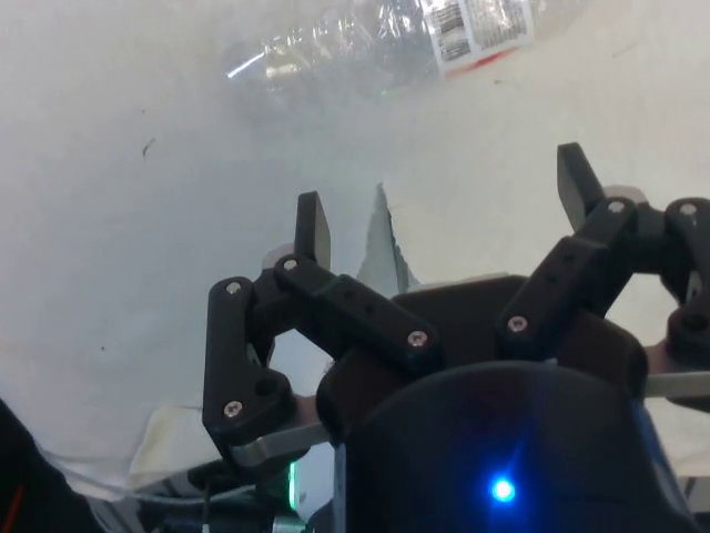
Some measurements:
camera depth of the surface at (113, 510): 774 mm
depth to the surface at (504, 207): 479 mm
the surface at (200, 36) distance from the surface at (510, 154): 209 mm
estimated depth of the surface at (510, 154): 450 mm
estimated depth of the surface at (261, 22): 388 mm
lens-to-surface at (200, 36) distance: 394 mm
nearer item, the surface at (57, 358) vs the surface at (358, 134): the surface at (358, 134)
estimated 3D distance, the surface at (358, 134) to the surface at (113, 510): 563 mm
